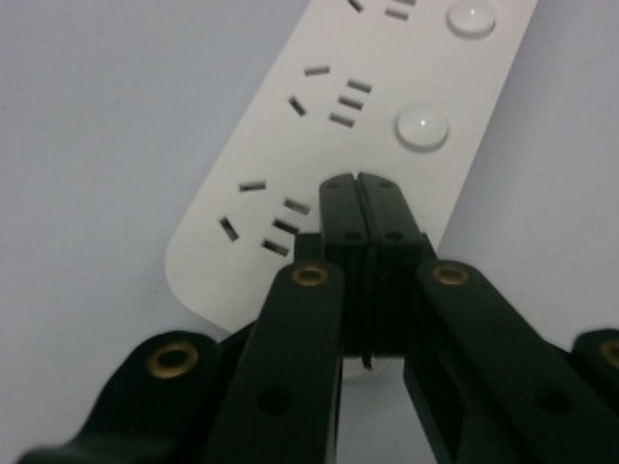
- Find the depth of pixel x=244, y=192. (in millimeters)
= 125
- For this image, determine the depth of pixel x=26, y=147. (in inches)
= 6.9
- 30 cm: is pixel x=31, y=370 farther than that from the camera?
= No.
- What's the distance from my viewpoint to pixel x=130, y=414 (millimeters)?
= 54
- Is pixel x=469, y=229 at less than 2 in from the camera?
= No.
